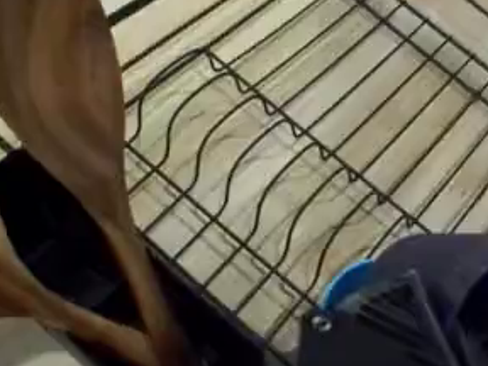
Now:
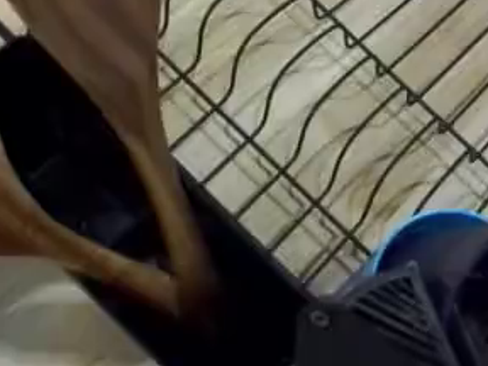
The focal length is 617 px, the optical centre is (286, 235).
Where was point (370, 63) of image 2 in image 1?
[314, 148]
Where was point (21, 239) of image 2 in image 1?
[20, 304]
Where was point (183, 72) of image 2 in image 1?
[155, 165]
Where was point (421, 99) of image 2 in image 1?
[362, 176]
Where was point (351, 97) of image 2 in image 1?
[302, 178]
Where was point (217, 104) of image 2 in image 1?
[185, 190]
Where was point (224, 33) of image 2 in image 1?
[189, 131]
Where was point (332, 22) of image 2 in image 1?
[282, 117]
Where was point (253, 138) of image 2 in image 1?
[217, 217]
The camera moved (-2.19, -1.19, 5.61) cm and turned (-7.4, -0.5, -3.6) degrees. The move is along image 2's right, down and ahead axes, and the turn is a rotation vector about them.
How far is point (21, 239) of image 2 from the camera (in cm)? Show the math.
Match in image 1: (20, 304)
Lens distortion: small
With the camera's turn undone = (20, 304) rotated by (7.4, 0.5, 3.6) degrees = (26, 207)
Parallax in y = 207 - 239 = -32 px
Pixels from centre = 207 - 235 = -28 px
Depth = (focal length * move down - pixels from centre * move ahead) / parallax = (617 * (-1.19) - (-28) * 5.61) / (-32) = (-734.23 - (-157.08)) / (-32) = -577.15 / (-32) = 18.0 cm
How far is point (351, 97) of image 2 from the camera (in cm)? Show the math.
Match in image 1: (302, 178)
Lens distortion: small
With the camera's turn undone = (302, 178) rotated by (7.4, 0.5, 3.6) degrees = (314, 98)
Parallax in x = 314 - 351 = -37 px
Pixels from centre = 314 - 286 = 28 px
Depth = (focal length * move right - pixels from centre * move ahead) / parallax = (617 * (-2.19) - 28 * 5.61) / (-37) = (-1351.23 - 157.08) / (-37) = -1508.31 / (-37) = 40.8 cm
